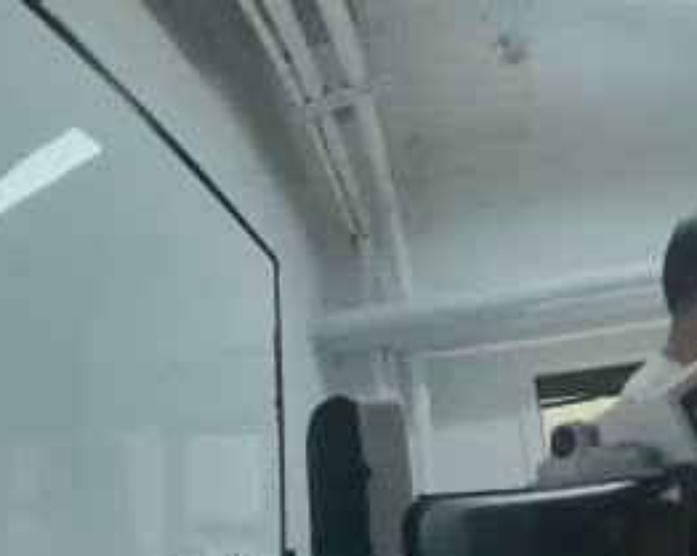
<question>Which is further into the scene, the spot at <200, 174> or the spot at <94, 426>?</question>
<answer>The spot at <200, 174></answer>
<question>Which is further into the scene, the spot at <490, 363> or the spot at <482, 150>?</question>
<answer>The spot at <482, 150></answer>
<question>Which is further into the scene, the spot at <482, 17> or the spot at <509, 123>?</question>
<answer>The spot at <509, 123></answer>
<question>Compute the norm of the vector from the spot at <421, 373> to the spot at <200, 174>.</question>
<answer>~1.90 metres</answer>
<question>The spot at <421, 373> is how far from the camera?</question>
<answer>~2.24 metres</answer>
<question>distance from the spot at <482, 150> to the spot at <509, 123>?</question>
<answer>~0.26 metres</answer>
